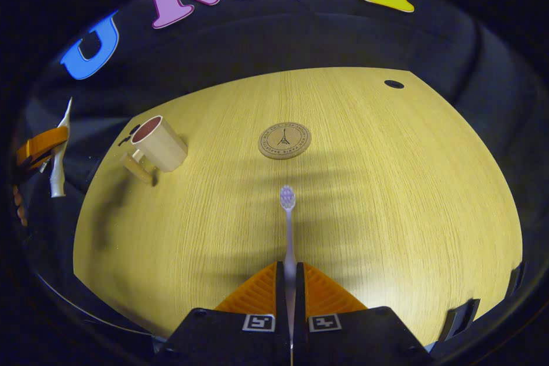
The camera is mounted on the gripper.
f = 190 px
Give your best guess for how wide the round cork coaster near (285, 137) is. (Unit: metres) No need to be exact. Approx. 0.09 metres
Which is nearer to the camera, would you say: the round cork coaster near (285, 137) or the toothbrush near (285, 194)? The toothbrush
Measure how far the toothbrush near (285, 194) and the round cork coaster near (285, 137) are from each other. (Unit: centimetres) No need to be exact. Approx. 14 centimetres
